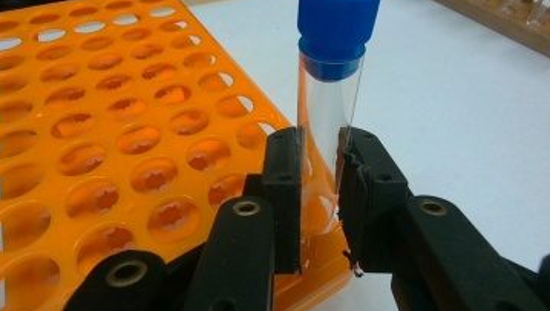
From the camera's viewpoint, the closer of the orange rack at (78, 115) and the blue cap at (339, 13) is the blue cap.
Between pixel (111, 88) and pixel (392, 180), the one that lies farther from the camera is pixel (111, 88).
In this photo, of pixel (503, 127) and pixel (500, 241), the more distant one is pixel (503, 127).
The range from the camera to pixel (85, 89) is 166 millimetres.
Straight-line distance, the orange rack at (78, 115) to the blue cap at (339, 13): 141 millimetres.
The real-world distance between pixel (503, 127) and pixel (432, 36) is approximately 128 millimetres.
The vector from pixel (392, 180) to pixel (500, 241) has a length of 134 millimetres.
